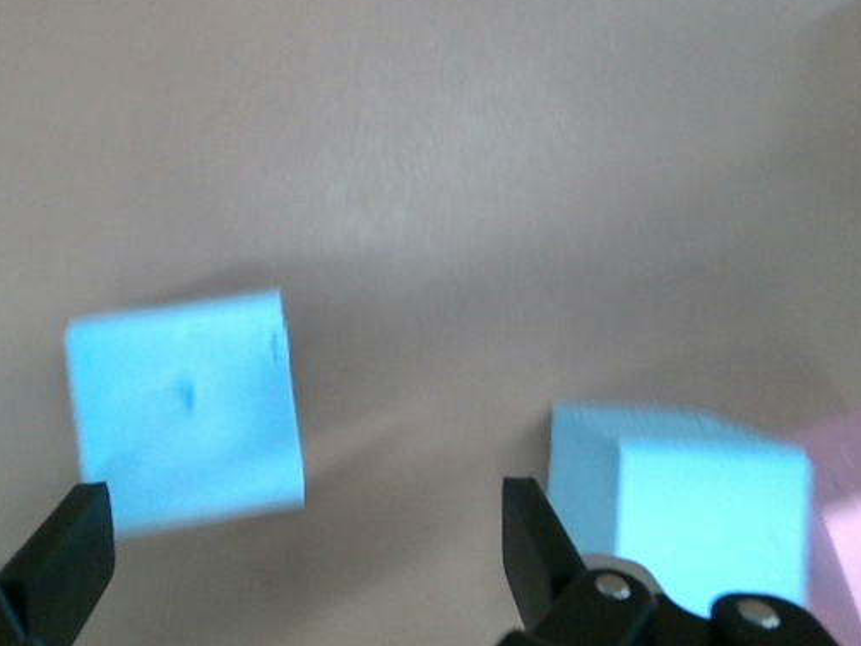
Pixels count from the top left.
Looking at a transparency of this image from its reverse side, is the light blue block seen at (182, 394) to the right or left? Answer: right
In a left-right flipped copy of this picture, which side would the light blue block seen at (182, 394) be on relative to the purple block seen at (851, 446), right or left? Answer: right
